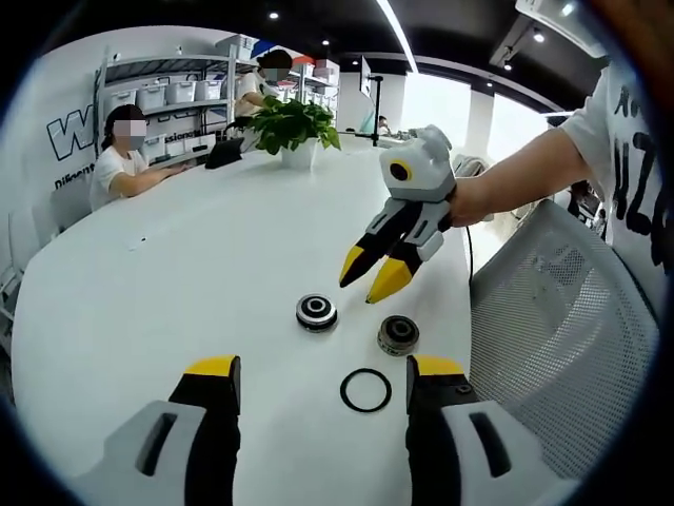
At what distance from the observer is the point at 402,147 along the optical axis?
0.680 ft

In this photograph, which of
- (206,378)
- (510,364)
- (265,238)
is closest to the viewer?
(206,378)

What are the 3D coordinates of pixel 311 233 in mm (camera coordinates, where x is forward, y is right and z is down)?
(399, -41, -42)

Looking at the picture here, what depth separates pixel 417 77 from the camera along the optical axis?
11.913ft

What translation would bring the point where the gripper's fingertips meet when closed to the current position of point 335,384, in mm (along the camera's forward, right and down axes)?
(63, -2, 57)

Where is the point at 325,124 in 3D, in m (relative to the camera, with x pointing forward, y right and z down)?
(0.738, -0.030, -0.497)

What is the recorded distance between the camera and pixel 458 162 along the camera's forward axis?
88.3cm

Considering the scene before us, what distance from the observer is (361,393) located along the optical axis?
172 millimetres

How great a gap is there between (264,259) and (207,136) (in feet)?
8.522

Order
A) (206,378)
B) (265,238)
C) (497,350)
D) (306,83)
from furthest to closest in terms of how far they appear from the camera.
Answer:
(306,83) → (265,238) → (497,350) → (206,378)

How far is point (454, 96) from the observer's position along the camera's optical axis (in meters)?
3.532

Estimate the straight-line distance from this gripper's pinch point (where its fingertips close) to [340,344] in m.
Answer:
0.106

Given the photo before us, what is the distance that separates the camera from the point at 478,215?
0.248m

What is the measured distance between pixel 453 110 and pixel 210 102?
15.854ft

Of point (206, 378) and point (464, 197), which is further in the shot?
point (464, 197)

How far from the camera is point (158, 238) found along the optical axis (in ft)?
1.172

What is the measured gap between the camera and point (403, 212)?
0.825 ft

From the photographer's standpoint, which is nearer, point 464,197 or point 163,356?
point 163,356

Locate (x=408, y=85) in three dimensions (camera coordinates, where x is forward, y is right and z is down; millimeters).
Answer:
(3839, 1720, -3957)

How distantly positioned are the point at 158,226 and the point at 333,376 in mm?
501

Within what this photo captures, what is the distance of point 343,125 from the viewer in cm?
476.3

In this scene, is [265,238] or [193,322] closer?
[193,322]

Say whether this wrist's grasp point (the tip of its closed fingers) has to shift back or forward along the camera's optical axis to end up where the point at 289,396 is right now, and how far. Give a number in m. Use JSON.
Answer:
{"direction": "forward", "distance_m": 0.049}

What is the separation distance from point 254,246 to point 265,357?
8.15 inches

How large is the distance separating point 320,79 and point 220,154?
3495 mm

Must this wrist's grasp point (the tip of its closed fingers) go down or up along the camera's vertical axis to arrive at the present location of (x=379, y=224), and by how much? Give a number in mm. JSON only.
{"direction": "up", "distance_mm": 97}

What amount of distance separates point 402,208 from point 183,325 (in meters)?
0.295
